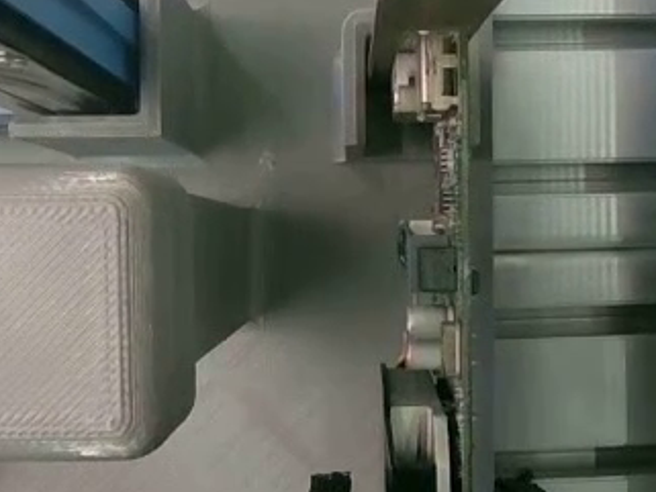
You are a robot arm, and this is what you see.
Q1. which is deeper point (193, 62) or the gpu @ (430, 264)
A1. point (193, 62)

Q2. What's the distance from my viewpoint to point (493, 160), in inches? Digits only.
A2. 8.7

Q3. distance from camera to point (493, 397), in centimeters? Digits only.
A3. 22.0

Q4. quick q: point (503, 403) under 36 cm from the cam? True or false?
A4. true

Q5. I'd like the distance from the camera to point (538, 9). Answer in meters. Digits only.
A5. 0.218

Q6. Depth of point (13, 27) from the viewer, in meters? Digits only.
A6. 0.125

